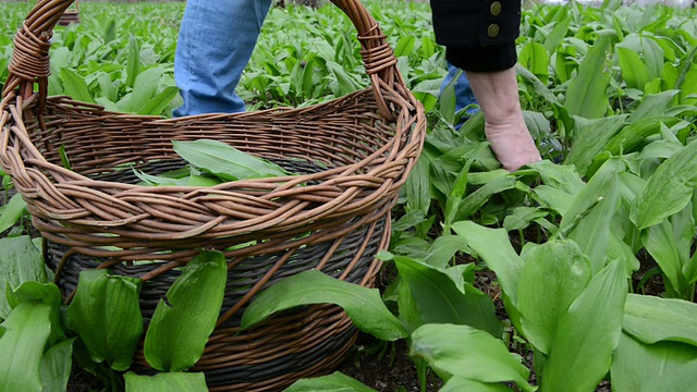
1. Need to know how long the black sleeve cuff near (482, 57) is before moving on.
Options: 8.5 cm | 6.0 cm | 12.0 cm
12.0 cm
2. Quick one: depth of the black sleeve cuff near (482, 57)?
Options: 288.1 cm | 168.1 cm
168.1 cm
